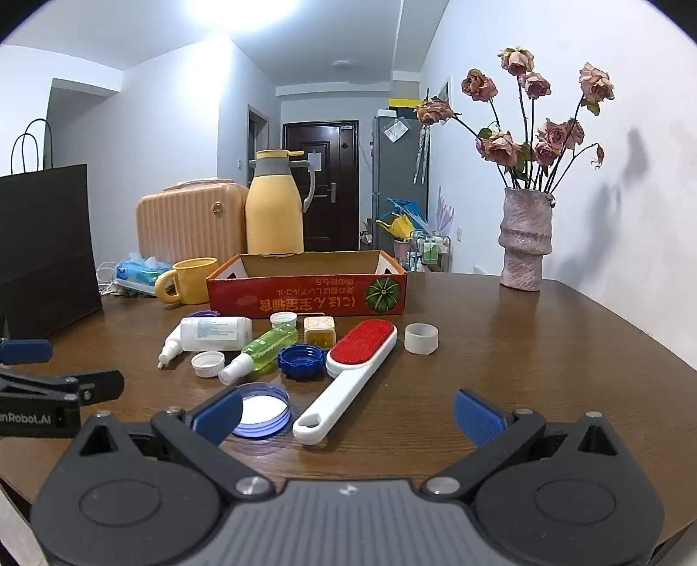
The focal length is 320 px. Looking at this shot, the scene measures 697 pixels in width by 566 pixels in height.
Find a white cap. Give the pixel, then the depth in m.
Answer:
(208, 363), 0.361 m

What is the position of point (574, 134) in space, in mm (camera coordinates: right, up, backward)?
(487, 388, -493)

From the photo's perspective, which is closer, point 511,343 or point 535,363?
point 535,363

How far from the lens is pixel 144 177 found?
8.691 feet

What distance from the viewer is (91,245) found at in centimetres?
52.6

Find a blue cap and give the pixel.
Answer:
(302,360)

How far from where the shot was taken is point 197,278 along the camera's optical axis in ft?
1.922

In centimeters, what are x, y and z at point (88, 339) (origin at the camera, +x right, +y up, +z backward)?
(-46.0, -4.4, -43.3)

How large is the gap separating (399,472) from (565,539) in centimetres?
21.2

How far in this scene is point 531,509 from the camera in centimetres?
4.3

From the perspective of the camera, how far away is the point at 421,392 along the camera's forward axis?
33.3 cm

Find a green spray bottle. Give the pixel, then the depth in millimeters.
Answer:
(261, 348), 372 millimeters

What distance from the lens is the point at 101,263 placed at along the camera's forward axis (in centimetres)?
298.3

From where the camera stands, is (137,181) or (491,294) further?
(137,181)

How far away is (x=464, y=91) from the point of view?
20.78 inches

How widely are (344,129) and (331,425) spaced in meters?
4.983

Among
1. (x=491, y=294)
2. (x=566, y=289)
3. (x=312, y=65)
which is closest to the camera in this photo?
(x=491, y=294)

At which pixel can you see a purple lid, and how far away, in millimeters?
[261,409], 299 millimeters

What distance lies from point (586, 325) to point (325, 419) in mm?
541

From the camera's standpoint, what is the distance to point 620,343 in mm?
422

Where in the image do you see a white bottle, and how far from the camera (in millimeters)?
(216, 334), 370 millimeters

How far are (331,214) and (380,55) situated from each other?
249.7 centimetres

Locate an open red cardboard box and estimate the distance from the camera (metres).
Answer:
(304,296), 0.519 metres
